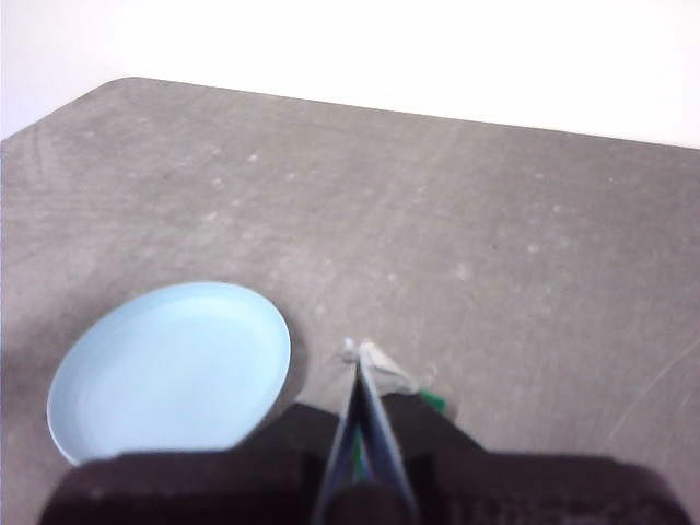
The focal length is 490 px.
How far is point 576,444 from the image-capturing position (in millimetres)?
376

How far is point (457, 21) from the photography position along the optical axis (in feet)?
2.256

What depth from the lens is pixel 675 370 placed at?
0.419 m

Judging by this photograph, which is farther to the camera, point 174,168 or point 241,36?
point 241,36

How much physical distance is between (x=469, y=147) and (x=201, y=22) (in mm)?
510

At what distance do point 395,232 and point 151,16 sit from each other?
2.124ft

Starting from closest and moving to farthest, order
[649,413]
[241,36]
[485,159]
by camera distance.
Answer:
[649,413], [485,159], [241,36]

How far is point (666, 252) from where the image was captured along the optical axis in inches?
20.71

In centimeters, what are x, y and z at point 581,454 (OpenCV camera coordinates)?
(16.6, 14.5, 37.1)

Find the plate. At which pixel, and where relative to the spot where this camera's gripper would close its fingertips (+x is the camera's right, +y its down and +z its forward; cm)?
[170, 371], offset (-16.9, 6.9, 31.8)

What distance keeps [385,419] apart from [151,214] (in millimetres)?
610

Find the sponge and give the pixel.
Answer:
(436, 401)

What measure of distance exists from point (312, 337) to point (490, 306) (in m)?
0.176

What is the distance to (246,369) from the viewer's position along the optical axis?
439 mm

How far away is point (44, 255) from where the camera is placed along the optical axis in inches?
22.86

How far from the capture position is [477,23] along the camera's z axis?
680 millimetres

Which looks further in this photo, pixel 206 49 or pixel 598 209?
pixel 206 49

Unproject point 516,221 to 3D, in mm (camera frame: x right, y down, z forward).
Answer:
(186, -47, 581)

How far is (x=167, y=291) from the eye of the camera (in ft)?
1.624
